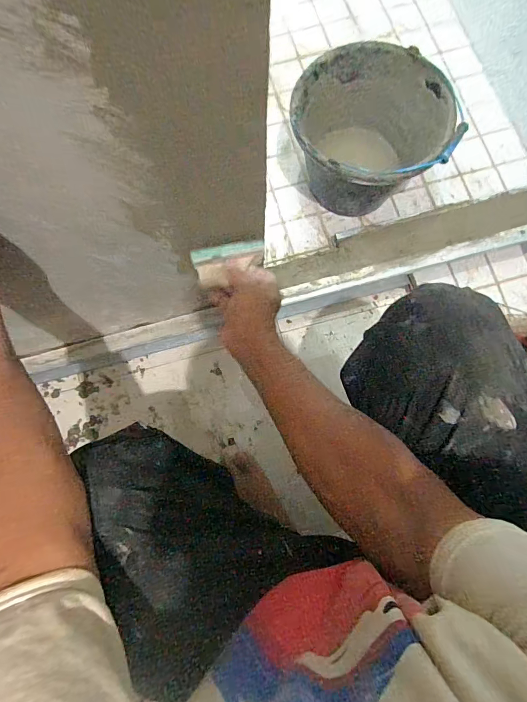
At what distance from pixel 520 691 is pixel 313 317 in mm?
665

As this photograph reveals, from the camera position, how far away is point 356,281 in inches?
28.41

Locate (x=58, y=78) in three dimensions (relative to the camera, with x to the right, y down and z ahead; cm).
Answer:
(-13.5, -18.0, 24.6)

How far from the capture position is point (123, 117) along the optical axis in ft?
0.93

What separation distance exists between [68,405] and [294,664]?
25.07 inches

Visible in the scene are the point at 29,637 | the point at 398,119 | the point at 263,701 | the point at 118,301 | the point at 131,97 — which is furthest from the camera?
the point at 398,119

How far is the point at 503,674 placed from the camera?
0.529ft

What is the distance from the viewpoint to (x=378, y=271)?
0.74 metres

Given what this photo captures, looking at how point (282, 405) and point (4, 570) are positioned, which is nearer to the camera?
point (4, 570)

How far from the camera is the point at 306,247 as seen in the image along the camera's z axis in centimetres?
80.4

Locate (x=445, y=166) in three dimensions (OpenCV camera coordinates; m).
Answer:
(0.406, -0.411, 0.829)

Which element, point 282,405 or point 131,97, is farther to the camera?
point 282,405

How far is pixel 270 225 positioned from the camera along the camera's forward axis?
82.3 cm

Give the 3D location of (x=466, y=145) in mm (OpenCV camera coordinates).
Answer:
(460, -467, 842)

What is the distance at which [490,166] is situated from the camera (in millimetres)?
837

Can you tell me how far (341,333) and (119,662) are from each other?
0.65m

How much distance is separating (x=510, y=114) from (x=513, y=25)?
0.17m

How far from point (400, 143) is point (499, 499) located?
27.91 inches

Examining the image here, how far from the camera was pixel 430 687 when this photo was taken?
17.9 centimetres

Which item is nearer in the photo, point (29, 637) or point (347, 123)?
point (29, 637)

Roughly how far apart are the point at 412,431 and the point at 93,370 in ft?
2.06

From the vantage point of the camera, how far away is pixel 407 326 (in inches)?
14.93

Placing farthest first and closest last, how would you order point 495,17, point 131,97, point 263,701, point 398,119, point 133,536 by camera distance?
1. point 495,17
2. point 398,119
3. point 133,536
4. point 131,97
5. point 263,701
